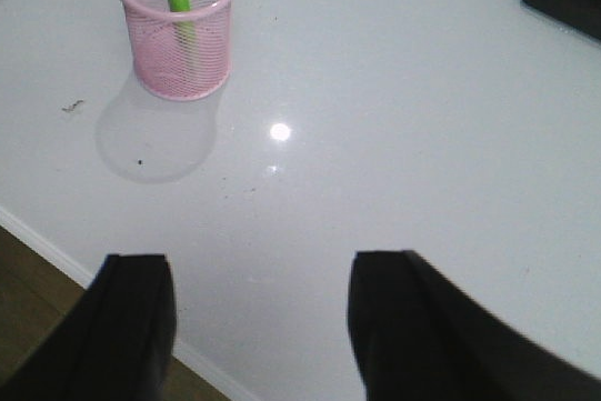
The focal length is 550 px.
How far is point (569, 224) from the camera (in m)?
0.410
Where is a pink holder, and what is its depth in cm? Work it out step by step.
Location: (179, 48)
Opposite edges: (124, 15), (229, 15)
Size in the image = 229 - 124 = 105 px
Real size ≈ 7.3 cm
Distance from the camera = focal length × real size / size in the image = 550 × 7.3 / 105 = 38.2 cm
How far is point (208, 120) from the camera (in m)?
0.439
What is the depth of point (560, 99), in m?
0.469
